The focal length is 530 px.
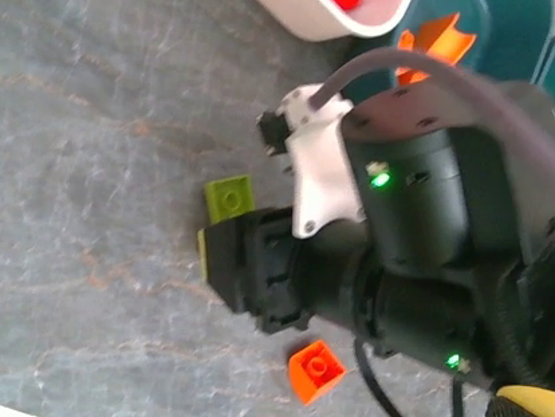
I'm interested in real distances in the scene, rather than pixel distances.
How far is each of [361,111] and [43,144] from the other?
18.8cm

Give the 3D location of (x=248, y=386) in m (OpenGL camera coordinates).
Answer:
(-0.022, -0.132, -0.387)

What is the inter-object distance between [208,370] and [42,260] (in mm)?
141

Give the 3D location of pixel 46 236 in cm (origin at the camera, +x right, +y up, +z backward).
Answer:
(-13.5, -1.6, -29.6)

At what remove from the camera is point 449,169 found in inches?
7.12

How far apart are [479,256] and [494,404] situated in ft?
0.344

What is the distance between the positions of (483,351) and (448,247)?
4.4 centimetres

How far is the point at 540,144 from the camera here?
0.517ft

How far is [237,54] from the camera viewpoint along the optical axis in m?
0.379

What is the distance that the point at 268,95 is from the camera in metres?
0.396

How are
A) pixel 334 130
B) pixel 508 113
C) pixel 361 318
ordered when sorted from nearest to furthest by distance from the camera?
1. pixel 508 113
2. pixel 361 318
3. pixel 334 130

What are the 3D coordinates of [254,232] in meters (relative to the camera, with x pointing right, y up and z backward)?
(-0.012, -0.012, -0.266)

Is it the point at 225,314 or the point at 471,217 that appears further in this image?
the point at 225,314

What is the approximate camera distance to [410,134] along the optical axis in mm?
178

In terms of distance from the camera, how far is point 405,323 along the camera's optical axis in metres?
0.228

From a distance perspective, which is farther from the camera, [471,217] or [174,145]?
[174,145]

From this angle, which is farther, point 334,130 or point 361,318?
point 334,130

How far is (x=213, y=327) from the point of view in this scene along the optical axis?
36.7 cm

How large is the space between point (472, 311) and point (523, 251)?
3.5cm

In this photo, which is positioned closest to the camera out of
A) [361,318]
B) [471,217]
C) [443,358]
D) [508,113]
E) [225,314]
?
[508,113]

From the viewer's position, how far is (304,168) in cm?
26.8

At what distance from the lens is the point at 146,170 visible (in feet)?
1.100

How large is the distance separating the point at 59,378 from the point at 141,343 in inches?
2.14
